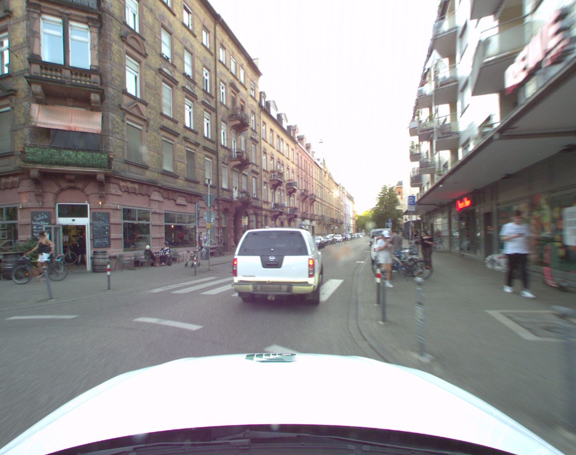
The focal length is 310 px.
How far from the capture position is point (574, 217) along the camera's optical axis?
314 inches

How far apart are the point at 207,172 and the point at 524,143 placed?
19125 mm

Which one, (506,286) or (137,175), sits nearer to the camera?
(506,286)

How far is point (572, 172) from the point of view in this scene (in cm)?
800

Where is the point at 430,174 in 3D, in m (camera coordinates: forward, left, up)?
(27.32, -11.91, 4.38)

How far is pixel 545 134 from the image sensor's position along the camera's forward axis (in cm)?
683

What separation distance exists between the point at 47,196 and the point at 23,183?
3.50 ft

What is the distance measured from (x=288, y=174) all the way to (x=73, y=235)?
1182 inches

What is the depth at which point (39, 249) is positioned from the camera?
35.1 feet

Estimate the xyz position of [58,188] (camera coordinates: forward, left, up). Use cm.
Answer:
(1302, 1016, 170)

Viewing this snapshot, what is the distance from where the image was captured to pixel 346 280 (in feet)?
34.9

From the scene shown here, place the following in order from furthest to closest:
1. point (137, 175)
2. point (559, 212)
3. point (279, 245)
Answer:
1. point (137, 175)
2. point (559, 212)
3. point (279, 245)

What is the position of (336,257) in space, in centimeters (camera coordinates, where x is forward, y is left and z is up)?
(2126, -320, -202)

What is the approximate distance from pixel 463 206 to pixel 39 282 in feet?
66.8

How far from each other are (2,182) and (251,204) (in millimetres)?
18961

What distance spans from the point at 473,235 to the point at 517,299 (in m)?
13.5

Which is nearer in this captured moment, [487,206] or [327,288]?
[327,288]

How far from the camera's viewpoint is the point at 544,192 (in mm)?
9339

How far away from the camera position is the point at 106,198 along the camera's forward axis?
1387 cm

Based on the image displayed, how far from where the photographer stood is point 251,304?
6.16 m

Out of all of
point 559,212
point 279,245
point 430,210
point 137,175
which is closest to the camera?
point 279,245

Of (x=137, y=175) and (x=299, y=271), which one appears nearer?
(x=299, y=271)

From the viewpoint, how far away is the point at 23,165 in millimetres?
12646
